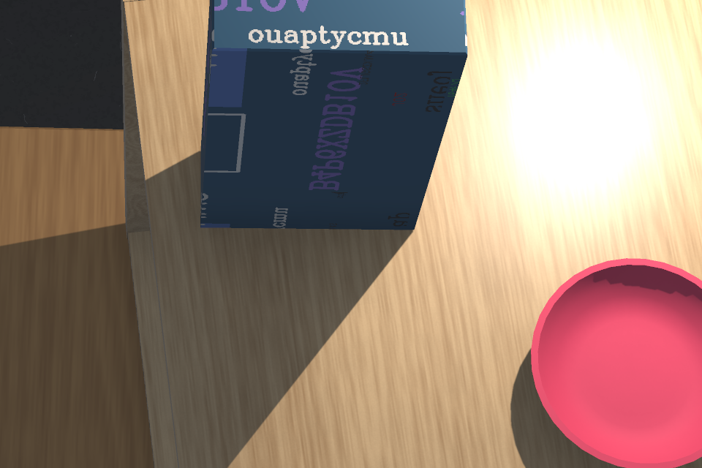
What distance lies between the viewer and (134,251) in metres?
1.27

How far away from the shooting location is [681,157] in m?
1.00

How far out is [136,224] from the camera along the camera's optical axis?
1.26 metres

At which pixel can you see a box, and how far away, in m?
[326,110], 0.858 m

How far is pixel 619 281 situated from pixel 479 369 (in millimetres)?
72

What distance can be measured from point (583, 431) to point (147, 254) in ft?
1.31

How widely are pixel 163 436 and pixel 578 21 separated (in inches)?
14.16

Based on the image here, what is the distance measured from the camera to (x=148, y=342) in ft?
4.09

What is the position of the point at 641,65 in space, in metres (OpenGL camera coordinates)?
(0.133, 0.077, -1.018)

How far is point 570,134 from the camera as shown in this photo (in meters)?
1.00

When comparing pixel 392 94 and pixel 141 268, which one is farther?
pixel 141 268

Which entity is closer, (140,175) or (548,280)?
(548,280)

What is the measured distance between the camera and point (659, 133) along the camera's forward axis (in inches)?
39.59

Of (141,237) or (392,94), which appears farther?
(141,237)

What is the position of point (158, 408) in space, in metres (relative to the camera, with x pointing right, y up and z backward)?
(-0.107, -0.097, -1.234)

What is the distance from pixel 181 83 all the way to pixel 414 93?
0.18 meters

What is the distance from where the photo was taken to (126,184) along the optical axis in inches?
47.42

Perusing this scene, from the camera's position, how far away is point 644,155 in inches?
39.41
